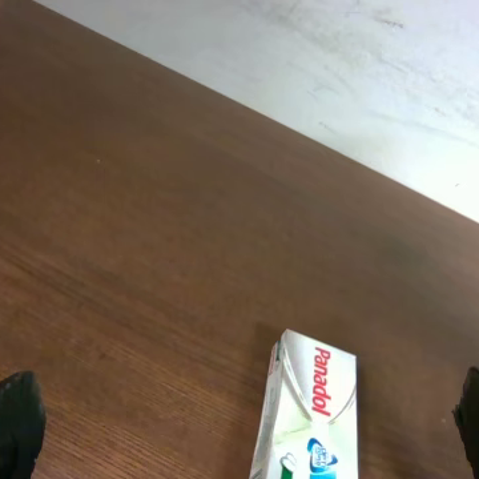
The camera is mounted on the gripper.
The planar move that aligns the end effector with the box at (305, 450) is 1.0 in to the right and 4.8 in down.
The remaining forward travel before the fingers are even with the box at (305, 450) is 3.2 in.
